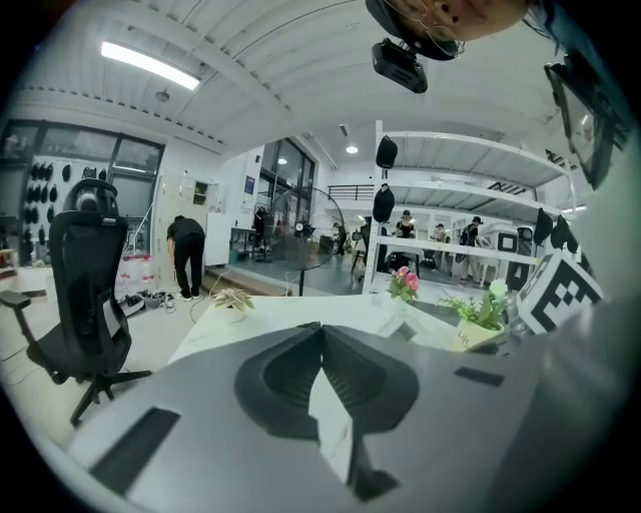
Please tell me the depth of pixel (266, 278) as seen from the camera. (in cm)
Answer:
237.1
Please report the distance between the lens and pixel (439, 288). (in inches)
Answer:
43.0
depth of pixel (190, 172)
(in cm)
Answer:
217.5
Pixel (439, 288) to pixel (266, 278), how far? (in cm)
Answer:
228.6
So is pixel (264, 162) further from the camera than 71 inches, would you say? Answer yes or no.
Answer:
Yes.
